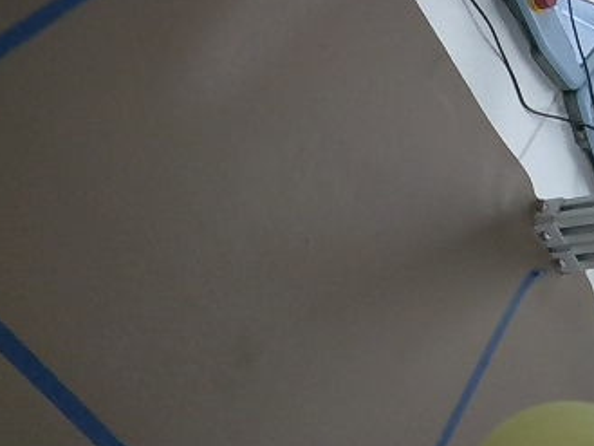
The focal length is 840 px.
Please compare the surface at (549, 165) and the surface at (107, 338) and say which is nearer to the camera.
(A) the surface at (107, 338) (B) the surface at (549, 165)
A

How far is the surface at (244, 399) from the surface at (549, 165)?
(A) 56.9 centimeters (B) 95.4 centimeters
A

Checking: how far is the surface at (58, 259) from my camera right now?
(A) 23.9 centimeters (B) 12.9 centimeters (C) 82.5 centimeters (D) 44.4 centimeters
D

